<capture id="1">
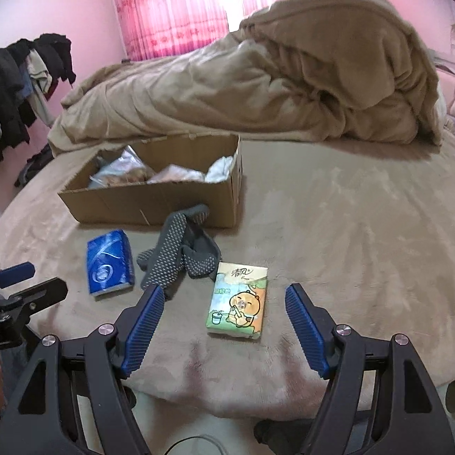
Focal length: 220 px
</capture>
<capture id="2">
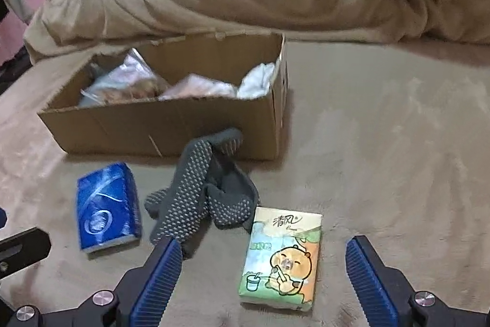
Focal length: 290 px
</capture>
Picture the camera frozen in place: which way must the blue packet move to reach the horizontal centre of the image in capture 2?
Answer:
right
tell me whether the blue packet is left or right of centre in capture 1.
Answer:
left
